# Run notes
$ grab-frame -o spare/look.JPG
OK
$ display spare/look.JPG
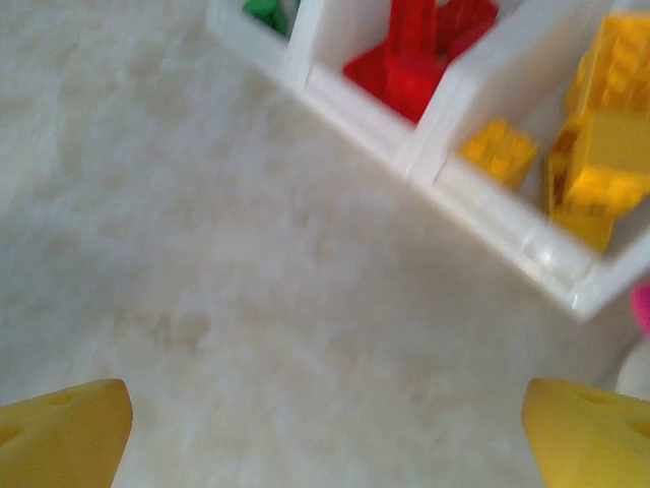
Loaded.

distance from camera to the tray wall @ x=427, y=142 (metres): 0.23
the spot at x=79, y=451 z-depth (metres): 0.08
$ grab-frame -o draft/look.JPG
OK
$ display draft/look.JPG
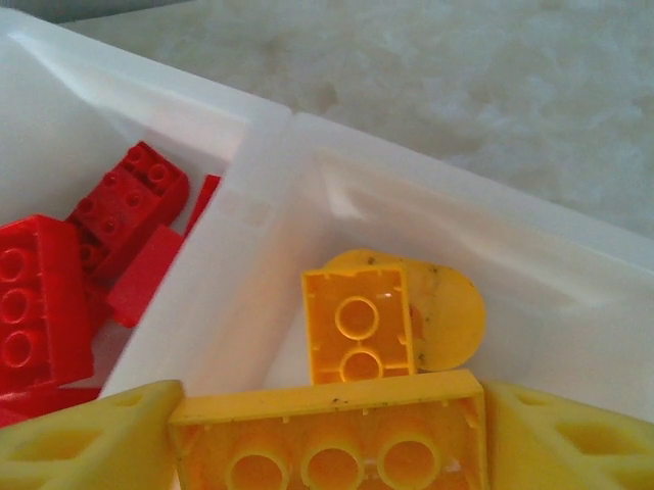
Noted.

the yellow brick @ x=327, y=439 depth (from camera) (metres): 0.08
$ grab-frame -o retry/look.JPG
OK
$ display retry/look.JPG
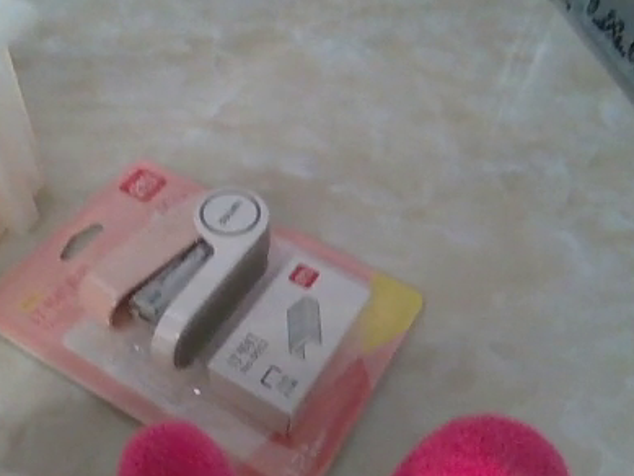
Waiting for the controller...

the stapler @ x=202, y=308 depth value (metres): 0.20
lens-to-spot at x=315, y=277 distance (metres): 0.22
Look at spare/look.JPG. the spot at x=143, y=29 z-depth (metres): 0.41
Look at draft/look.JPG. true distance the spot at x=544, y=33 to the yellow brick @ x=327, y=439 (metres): 0.23
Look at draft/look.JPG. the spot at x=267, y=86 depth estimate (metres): 0.22
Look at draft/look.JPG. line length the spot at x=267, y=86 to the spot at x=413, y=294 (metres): 0.14
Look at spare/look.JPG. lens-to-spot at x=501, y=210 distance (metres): 0.21
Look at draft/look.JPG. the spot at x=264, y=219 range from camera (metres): 0.11
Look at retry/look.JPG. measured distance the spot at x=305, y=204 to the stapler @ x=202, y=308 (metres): 0.08
